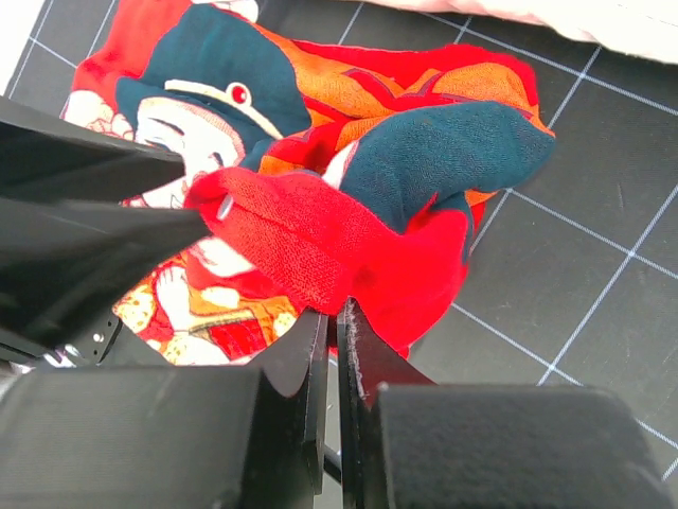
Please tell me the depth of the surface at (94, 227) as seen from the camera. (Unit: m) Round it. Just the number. 0.14
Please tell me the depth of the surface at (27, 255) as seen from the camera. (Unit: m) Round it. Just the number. 0.13
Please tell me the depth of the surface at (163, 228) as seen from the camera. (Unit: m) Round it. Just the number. 0.16
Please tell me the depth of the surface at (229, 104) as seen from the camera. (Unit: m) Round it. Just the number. 0.44
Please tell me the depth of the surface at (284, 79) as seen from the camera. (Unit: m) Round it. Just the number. 0.38
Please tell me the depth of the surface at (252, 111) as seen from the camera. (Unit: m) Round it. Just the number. 0.43
